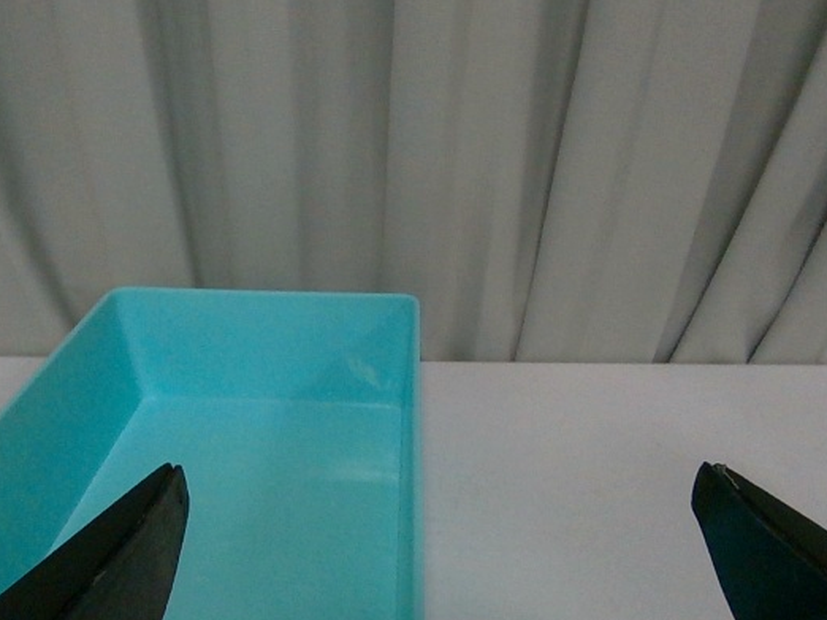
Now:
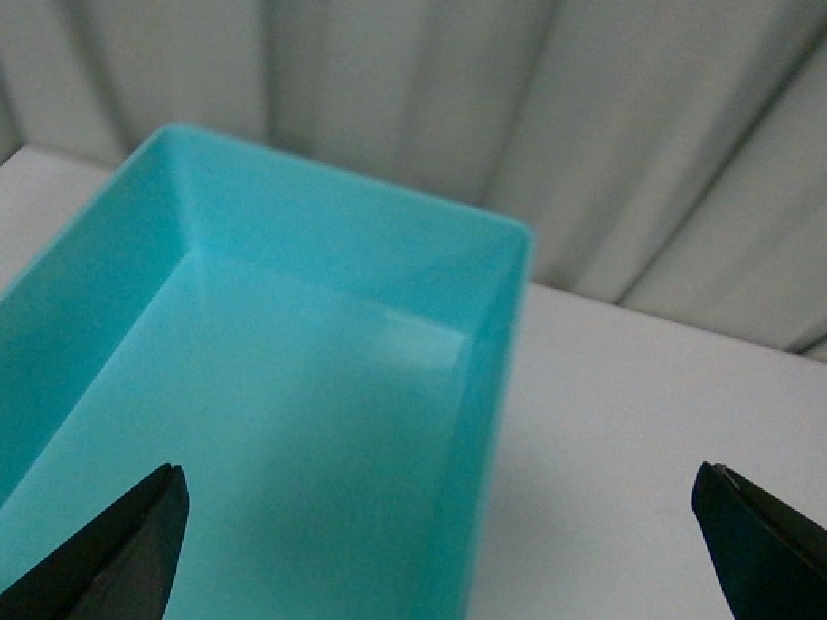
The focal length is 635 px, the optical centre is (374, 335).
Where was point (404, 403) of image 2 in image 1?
[353, 468]
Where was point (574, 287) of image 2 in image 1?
[473, 356]
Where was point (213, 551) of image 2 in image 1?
[208, 617]
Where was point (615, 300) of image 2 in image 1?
[510, 357]
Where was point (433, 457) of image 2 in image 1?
[387, 501]
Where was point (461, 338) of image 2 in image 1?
[387, 407]
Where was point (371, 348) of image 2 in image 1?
[315, 435]
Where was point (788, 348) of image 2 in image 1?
[655, 359]
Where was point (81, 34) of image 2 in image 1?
[33, 244]
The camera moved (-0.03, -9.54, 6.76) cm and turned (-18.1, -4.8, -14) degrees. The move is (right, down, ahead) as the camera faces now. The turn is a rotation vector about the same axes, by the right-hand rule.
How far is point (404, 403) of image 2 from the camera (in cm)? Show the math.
In image 1: (353, 468)
Lens distortion: small
Corrected for the turn = (353, 468) rotated by (18.1, 4.8, 14) degrees = (399, 265)
Parallax in y = 265 - 403 = -138 px
Pixels from centre = 265 - 335 = -70 px
Depth = (focal length · move down - pixels from centre · move ahead) / parallax = (635 · (-9.54) - (-70) · 6.76) / (-138) = (-6057.9 - (-473.2)) / (-138) = -5584.7 / (-138) = 40.5 cm
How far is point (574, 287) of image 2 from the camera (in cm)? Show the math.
In image 1: (473, 356)
Lens distortion: small
Corrected for the turn = (473, 356) rotated by (18.1, 4.8, 14) degrees = (550, 183)
Parallax in y = 183 - 287 = -104 px
Pixels from centre = 183 - 335 = -152 px
Depth = (focal length · move down - pixels from centre · move ahead) / parallax = (635 · (-9.54) - (-152) · 6.76) / (-104) = (-6057.9 - (-1027.52)) / (-104) = -5030.38 / (-104) = 48.4 cm
